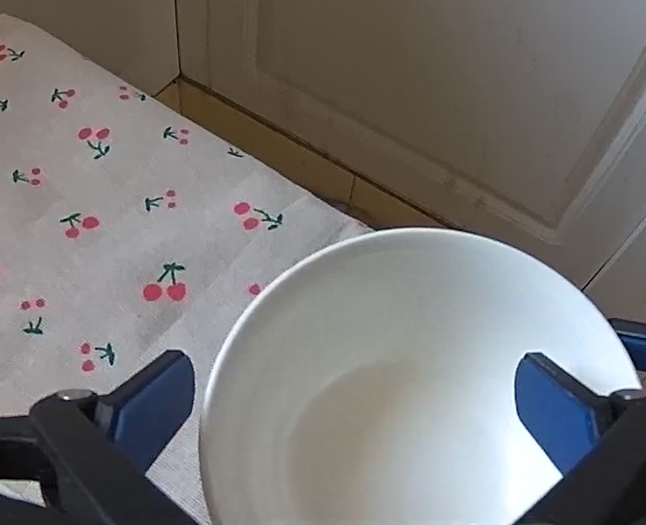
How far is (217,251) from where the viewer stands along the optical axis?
8.32 inches

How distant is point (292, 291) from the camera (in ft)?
0.494

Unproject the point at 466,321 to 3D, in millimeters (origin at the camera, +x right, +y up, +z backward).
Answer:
(38, -16, -161)

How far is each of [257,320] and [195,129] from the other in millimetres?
122

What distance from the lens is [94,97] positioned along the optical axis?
243 millimetres

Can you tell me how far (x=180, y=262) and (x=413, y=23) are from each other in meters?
0.465

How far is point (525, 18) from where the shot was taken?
1.653 feet

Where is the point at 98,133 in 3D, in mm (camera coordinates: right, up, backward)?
(-91, 50, -234)

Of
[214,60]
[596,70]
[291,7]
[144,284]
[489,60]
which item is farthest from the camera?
[214,60]

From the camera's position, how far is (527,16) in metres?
0.501

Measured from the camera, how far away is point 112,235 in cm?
21.2

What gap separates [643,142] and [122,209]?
48.9 cm

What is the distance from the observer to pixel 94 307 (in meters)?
0.197

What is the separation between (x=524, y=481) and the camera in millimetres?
142

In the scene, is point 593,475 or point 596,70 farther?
point 596,70

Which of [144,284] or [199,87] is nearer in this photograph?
[144,284]

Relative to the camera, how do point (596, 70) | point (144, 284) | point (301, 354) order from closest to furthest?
point (301, 354)
point (144, 284)
point (596, 70)

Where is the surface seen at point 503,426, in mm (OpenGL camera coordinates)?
(47, -44, -155)

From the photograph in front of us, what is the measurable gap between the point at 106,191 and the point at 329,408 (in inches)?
4.93

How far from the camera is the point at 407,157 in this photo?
73.1 cm

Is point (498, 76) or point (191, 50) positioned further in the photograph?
point (191, 50)

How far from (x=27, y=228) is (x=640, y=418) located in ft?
0.668

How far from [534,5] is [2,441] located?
531 millimetres
